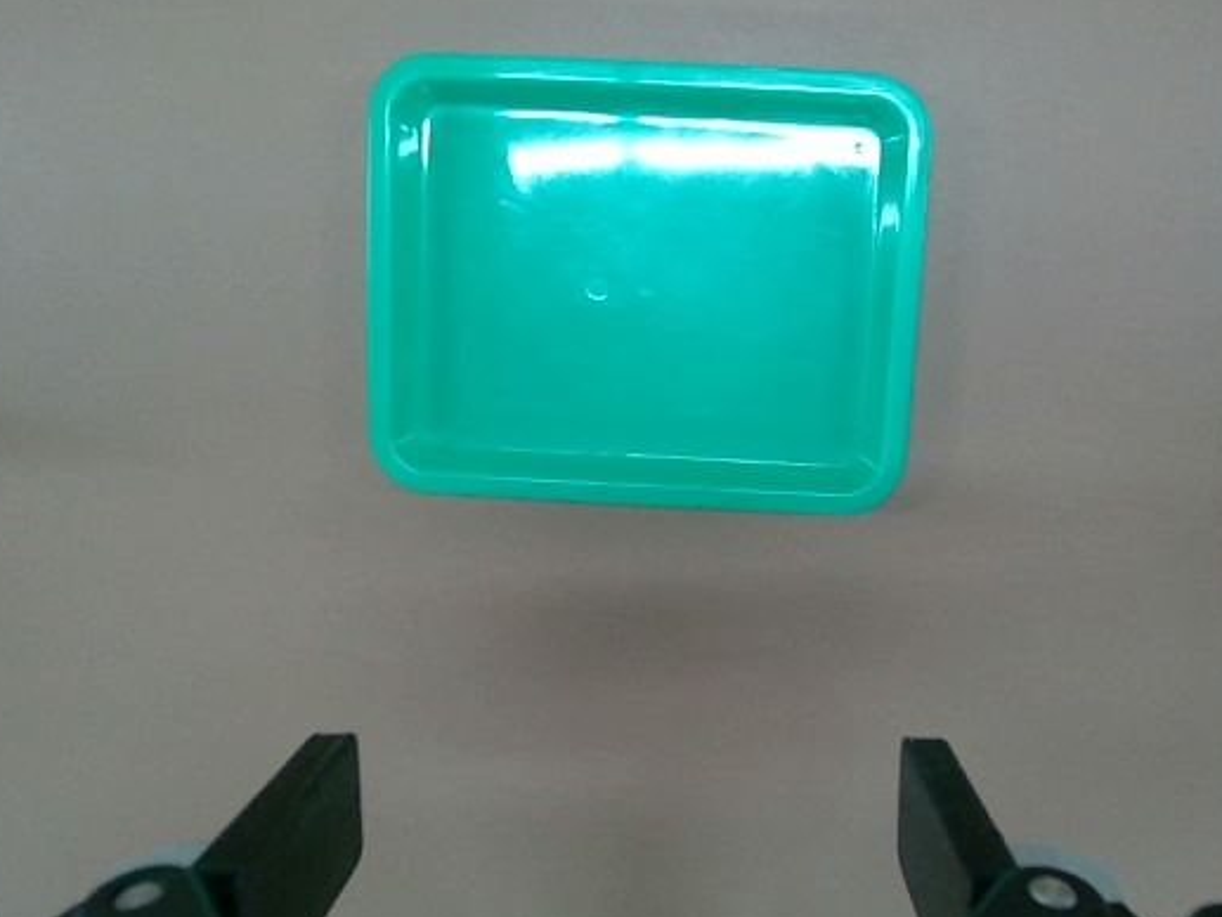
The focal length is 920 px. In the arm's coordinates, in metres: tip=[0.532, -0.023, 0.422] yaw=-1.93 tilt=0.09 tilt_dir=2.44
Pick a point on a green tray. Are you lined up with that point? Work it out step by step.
Green tray: at (648, 282)
Spot straight below the gripper: (694, 395)
Offset right in the image ≈ -0.027 m
Offset up in the image ≈ 0.073 m
Image right, in the arm's axes = (cos(yaw), sin(yaw)) = (cos(-1.93), sin(-1.93)) = (-0.352, -0.936)
Image up, in the arm's axes = (-sin(yaw), cos(yaw)) = (0.936, -0.352)
Move = offset right × image right + offset up × image up = -0.027 × (-0.352, -0.936) + 0.073 × (0.936, -0.352) = (0.078, 0.000) m
Goal = tip + move = (0.532, -0.023) + (0.078, 0.000) = (0.610, -0.023) m
Length of the move = √(0.078² + 0.000²) = 0.078 m
Lined up (within 0.02 m)? 0.078 ≥ 0.02, so no
